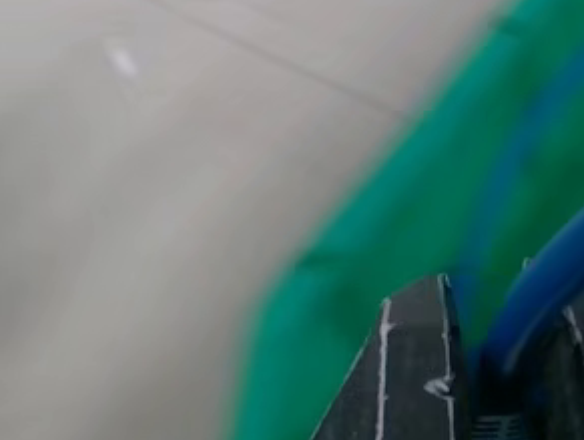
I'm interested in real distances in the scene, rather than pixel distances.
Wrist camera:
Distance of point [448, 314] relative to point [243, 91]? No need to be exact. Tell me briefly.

The straight-line distance between point [243, 91] and point [448, 314] is 10 in.

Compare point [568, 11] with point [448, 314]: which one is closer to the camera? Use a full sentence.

In this photo, of point [568, 11] and point [448, 314], the one closer to the camera is point [448, 314].

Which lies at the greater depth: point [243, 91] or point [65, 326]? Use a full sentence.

Out of point [243, 91] and point [65, 326], the one further from the camera is point [243, 91].

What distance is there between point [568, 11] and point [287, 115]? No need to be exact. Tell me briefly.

Point [568, 11] and point [287, 115] are 5 in apart.

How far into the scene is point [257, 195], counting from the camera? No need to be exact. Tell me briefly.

From the lens, point [257, 195] is about 11 in away.

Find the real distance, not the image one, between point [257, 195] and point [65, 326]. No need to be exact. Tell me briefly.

As the crow flies, point [257, 195] to point [65, 326] is 3 in.

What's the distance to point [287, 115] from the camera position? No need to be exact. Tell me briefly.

In camera coordinates, point [287, 115] has a depth of 12 in.

